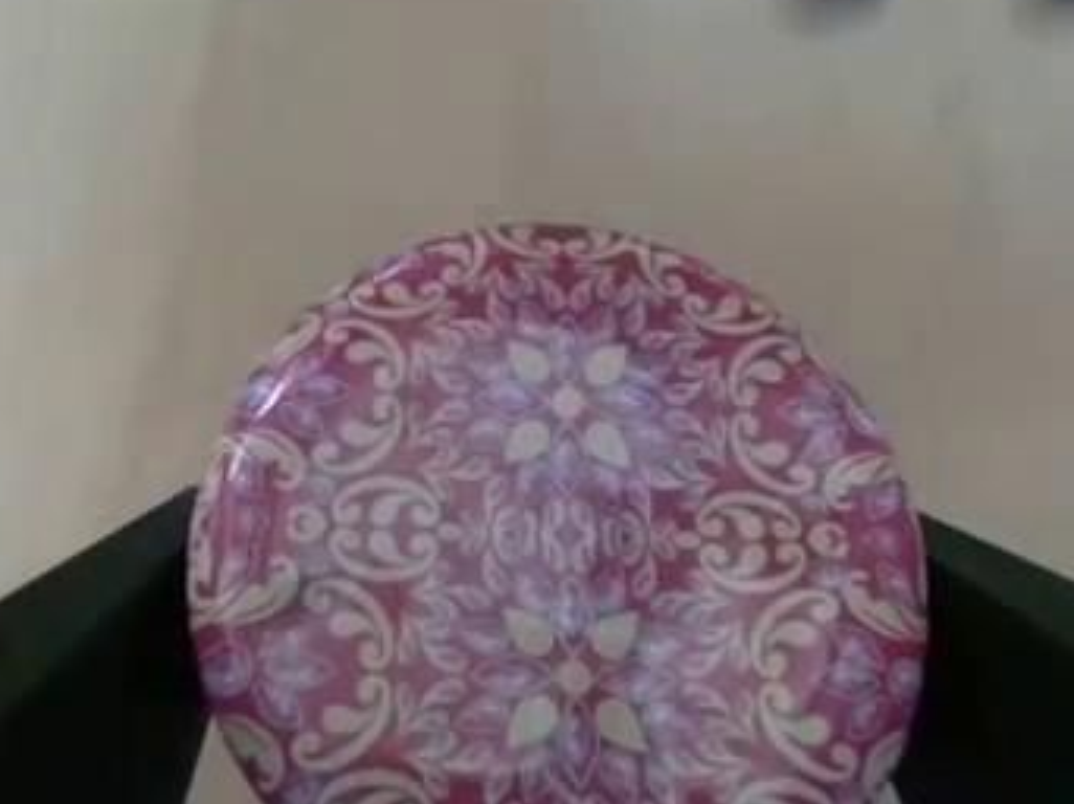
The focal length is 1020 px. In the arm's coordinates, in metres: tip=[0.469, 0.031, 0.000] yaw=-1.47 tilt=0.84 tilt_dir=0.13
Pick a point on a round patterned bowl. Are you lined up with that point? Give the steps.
Round patterned bowl: pixel (557, 544)
Where the gripper would land if it went straight down: (543, 533)
Gap right in the image ≈ -0.001 m
Gap up in the image ≈ -0.009 m
Image right, in the arm's axes = (cos(yaw), sin(yaw)) = (cos(-1.47), sin(-1.47)) = (0.101, -0.995)
Image up, in the arm's axes = (-sin(yaw), cos(yaw)) = (0.995, 0.101)
Move = gap right · image right + gap up · image up = -0.001 · (0.101, -0.995) + (-0.009) · (0.995, 0.101) = (-0.009, 0.000) m
New position = tip + move = (0.469, 0.031) + (-0.009, 0.000) = (0.460, 0.031) m
Distance to move = √((-0.009)² + 0.000²) = 0.009 m
Lined up (within 0.02 m)? 0.009 < 0.02, so yes
